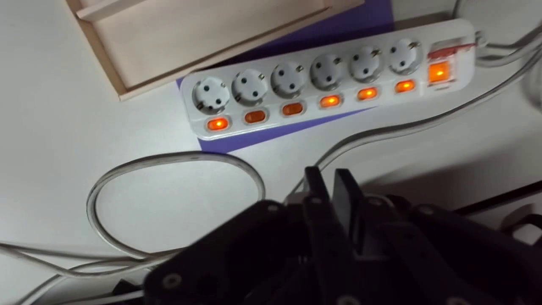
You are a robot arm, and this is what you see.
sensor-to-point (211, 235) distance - 10 centimeters.
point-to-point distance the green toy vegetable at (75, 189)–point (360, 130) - Not visible.
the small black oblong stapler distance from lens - Not visible.
